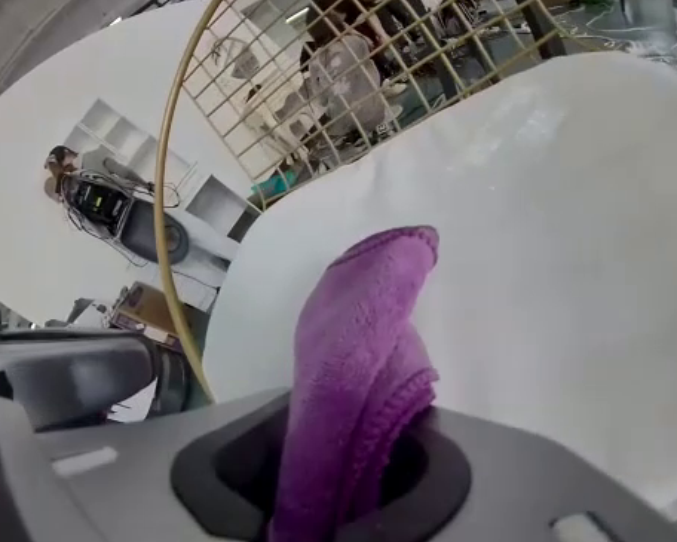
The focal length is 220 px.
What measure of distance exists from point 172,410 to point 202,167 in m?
1.770

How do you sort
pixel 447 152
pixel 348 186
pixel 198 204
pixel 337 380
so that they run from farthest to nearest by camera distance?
pixel 198 204 > pixel 348 186 > pixel 447 152 > pixel 337 380

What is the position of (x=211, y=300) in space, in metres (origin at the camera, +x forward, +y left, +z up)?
(1.690, 1.055, -0.242)

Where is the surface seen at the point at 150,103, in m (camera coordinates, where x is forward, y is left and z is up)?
(1.296, 1.572, 1.462)

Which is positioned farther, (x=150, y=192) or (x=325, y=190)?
(x=150, y=192)

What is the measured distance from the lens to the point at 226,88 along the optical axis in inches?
66.41

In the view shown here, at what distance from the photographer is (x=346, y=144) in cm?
139.4

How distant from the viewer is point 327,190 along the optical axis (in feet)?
0.768

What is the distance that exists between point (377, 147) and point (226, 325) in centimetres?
24.1

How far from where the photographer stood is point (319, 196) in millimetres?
235

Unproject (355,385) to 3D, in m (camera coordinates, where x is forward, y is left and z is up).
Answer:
(0.060, -0.005, -0.033)

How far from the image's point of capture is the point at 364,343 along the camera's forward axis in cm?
6.3

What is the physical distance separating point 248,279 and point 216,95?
2473mm

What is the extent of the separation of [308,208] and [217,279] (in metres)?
1.523

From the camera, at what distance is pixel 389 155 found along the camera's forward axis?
0.204 meters

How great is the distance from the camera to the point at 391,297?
0.231 ft

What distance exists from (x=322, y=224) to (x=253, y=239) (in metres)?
0.095

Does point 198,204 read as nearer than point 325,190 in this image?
No

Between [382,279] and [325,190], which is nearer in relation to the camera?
[382,279]

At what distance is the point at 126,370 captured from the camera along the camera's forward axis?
0.066m

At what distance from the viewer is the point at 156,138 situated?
1.415 meters

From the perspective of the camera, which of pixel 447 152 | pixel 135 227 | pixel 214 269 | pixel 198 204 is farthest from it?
pixel 198 204

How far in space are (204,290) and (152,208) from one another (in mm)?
829
